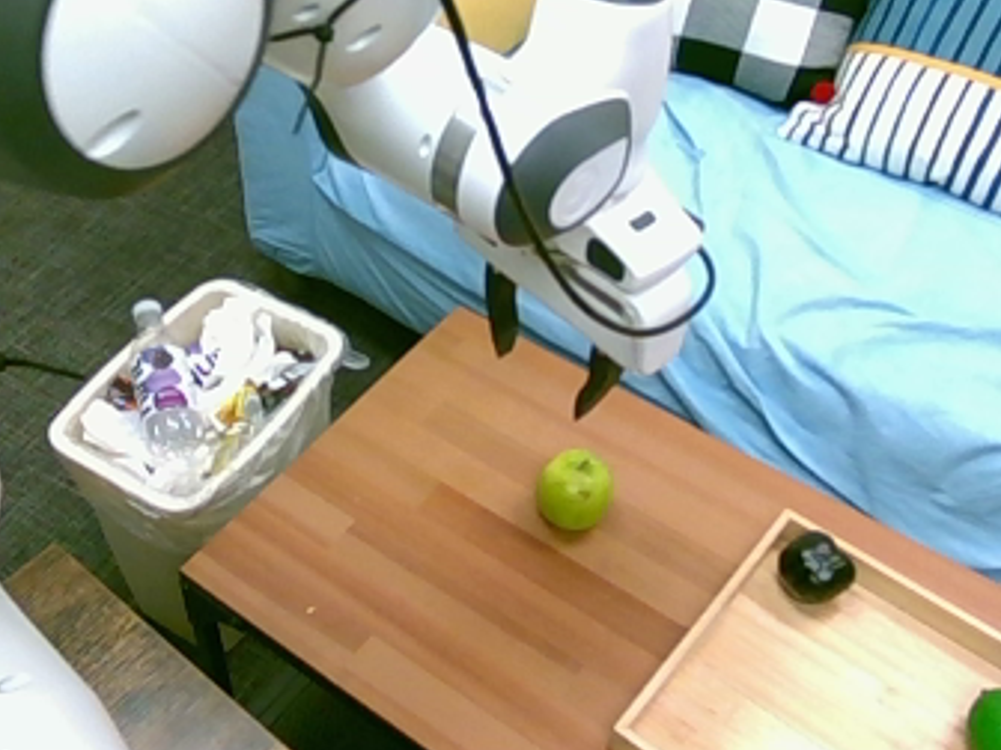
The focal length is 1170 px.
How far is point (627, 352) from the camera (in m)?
0.801
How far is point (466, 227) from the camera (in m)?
0.890
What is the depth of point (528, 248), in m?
0.838
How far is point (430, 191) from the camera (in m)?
0.688
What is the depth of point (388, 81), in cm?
67.9
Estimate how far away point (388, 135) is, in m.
0.684
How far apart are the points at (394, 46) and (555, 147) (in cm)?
18.3
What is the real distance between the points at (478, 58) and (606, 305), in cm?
20.9
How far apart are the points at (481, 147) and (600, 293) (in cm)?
19.4
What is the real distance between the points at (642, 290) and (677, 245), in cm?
3.6
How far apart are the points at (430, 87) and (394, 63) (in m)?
0.029
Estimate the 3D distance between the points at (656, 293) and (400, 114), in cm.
21.1
